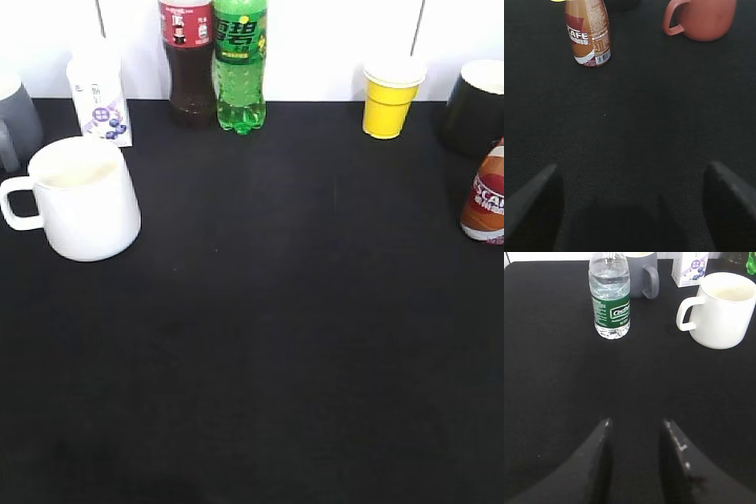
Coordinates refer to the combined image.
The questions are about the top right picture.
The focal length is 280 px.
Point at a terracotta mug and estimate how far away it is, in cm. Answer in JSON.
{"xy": [704, 17], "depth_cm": 39.0}
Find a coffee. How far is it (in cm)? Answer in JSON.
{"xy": [587, 34], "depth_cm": 35.7}
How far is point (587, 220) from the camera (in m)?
0.256
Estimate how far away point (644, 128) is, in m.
0.318
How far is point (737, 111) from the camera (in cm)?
33.1
